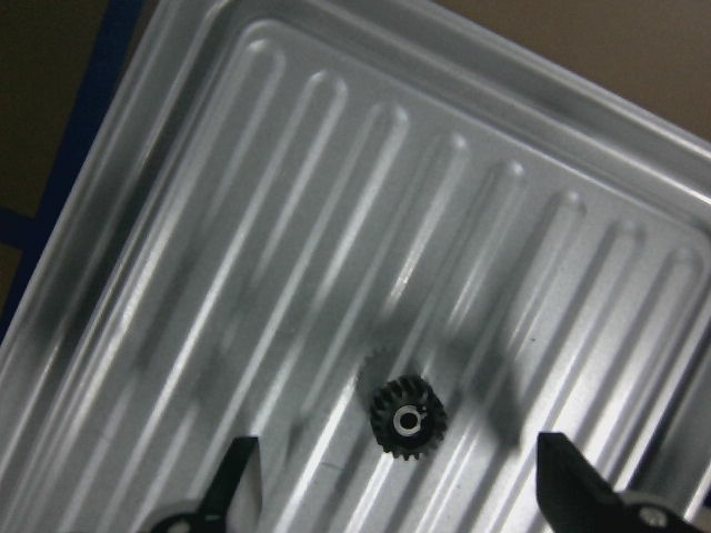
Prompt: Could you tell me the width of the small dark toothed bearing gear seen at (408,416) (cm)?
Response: 2.1 cm.

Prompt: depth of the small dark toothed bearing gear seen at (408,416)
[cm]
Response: 14.8 cm.

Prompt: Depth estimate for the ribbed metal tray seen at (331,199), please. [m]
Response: 0.154 m.

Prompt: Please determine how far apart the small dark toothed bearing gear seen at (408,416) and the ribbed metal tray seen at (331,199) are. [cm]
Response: 6.7 cm.

